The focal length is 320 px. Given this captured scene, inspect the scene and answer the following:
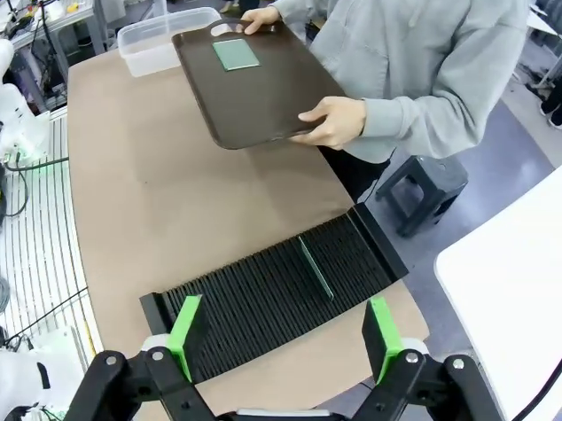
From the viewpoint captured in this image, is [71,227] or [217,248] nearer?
[217,248]

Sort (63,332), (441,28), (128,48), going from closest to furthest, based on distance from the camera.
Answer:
(441,28)
(63,332)
(128,48)

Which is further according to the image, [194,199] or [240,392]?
[194,199]

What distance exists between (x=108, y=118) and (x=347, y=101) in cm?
63.3

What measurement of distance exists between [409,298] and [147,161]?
66.2 cm

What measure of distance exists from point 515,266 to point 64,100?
2.532 meters

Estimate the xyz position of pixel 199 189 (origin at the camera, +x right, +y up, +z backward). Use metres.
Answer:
(-0.178, 0.047, -0.684)

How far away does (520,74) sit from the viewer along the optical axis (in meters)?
2.895

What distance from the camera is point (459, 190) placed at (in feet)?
4.753

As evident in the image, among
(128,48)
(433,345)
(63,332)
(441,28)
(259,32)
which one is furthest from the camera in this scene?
(433,345)

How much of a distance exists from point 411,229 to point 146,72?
144.9 cm

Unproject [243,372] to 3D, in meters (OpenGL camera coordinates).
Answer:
(-0.067, -0.287, -0.511)

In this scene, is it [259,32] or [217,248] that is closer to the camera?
[217,248]

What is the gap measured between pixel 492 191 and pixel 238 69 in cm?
207.1

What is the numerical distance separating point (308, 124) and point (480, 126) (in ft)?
1.115

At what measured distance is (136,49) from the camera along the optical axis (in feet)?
2.951

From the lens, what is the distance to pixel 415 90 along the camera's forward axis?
1.923 feet

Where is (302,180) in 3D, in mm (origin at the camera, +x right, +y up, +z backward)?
(49, 69, -723)

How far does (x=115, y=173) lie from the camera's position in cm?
68.1

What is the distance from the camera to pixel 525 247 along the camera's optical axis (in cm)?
70.1

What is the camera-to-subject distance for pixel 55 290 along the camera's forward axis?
65.4 cm

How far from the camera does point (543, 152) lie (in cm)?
226.8

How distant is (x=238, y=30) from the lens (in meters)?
0.709
